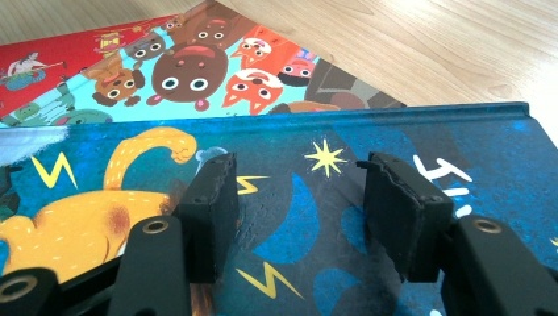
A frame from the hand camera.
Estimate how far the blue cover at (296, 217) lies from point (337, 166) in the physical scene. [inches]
1.1 in
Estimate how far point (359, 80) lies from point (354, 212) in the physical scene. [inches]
3.2 in
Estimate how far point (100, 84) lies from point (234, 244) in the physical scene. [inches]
4.8 in
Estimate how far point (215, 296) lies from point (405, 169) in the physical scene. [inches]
2.8 in
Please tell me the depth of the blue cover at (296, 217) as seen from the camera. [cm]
10.7 cm
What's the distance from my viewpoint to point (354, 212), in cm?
10.8 cm
